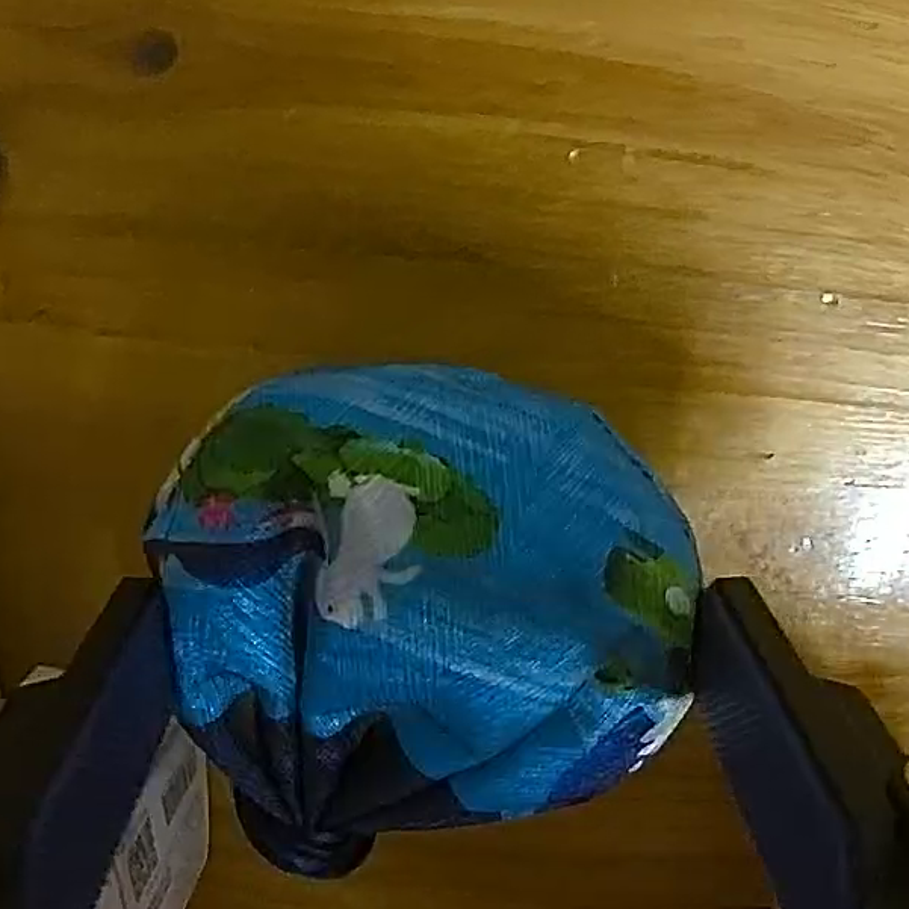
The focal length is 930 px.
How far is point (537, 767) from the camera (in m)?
0.098
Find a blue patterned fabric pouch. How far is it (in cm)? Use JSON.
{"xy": [428, 583], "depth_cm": 9.7}
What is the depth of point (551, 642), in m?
0.096
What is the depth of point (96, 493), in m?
0.139
